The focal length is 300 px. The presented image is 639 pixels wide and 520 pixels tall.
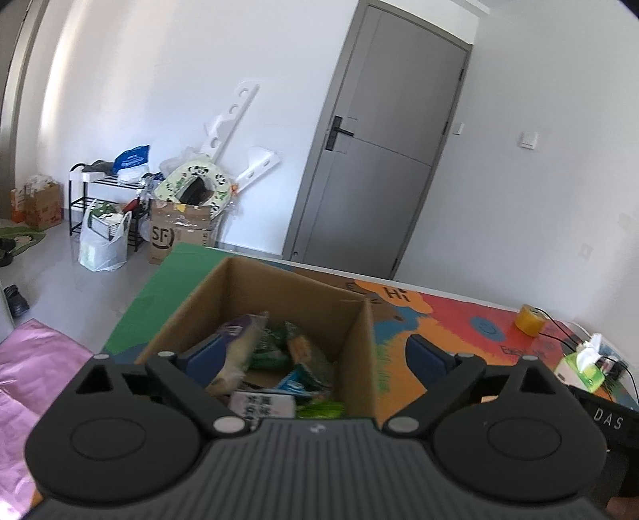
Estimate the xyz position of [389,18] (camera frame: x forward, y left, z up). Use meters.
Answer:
(1.416, -0.477, 1.646)

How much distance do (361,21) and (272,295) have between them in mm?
1983

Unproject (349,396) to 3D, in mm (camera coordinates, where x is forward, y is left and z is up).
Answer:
(241, -27, -111)

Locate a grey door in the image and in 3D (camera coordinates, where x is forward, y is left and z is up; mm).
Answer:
[383,152], at (1852, -437, 767)

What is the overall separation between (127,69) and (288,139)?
1265mm

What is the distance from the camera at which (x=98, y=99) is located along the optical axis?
55.18 inches

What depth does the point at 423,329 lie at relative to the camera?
1.613 feet

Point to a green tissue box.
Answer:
[578, 367]

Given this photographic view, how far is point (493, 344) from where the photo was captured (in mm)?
509

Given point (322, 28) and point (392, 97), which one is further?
point (392, 97)

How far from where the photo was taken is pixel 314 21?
1.400m

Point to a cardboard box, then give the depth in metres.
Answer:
(359, 343), 0.270 metres

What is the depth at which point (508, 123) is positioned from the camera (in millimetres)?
1213

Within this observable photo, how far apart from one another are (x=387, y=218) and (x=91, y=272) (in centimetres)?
199.7

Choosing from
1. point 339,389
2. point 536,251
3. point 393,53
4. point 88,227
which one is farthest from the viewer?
point 393,53

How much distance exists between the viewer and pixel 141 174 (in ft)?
5.224

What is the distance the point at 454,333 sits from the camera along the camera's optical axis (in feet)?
1.656

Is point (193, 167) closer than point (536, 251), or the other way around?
point (536, 251)

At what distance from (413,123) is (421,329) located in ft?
5.719

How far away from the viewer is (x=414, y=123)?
1778mm
